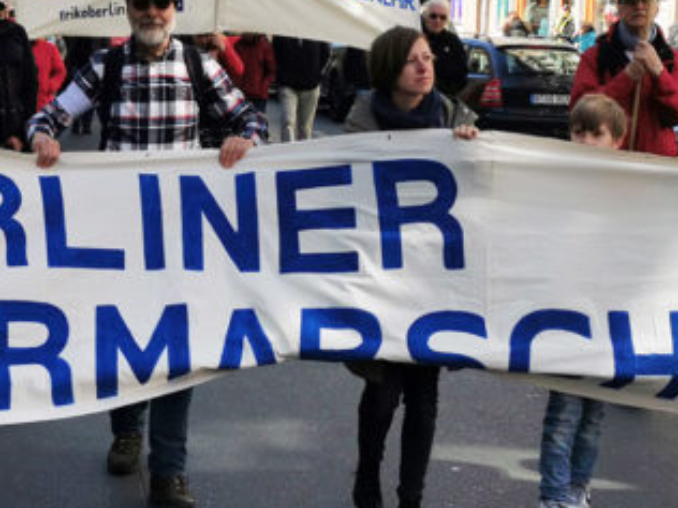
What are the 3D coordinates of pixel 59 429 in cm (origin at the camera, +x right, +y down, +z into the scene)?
(-119, 75, 586)

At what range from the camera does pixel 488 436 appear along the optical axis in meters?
6.15

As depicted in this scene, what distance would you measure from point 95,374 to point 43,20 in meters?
6.94

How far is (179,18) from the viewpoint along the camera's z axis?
1053 cm

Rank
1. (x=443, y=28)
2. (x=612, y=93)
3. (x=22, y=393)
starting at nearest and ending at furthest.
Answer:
(x=22, y=393)
(x=612, y=93)
(x=443, y=28)

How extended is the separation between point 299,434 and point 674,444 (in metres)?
1.60

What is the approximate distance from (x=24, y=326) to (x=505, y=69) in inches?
477

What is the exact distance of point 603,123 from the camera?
17.0 feet

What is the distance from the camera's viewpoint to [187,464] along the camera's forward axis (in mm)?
5532

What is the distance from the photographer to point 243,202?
15.7ft

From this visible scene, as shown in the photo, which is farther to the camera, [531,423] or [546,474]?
[531,423]

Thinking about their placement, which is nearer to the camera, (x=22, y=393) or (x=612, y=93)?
(x=22, y=393)

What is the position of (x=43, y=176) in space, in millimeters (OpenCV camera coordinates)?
(-1005, -261, 4655)

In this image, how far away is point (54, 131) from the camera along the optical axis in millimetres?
4990

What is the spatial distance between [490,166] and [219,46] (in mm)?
6771

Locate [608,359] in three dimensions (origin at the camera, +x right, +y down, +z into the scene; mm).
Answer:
(897, 349, 4861)

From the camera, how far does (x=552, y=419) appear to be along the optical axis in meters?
5.03

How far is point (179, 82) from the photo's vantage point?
16.9 feet

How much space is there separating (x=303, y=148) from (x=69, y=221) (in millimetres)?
861

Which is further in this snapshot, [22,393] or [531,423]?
[531,423]

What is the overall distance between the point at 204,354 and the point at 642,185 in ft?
5.32

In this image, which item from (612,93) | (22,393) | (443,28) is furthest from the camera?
(443,28)

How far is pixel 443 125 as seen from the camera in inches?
200
